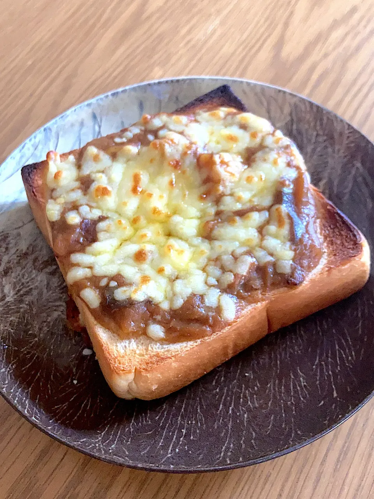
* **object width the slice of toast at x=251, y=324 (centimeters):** 11.9
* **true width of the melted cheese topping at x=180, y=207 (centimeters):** 10.7
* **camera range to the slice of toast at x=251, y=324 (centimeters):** 27.0
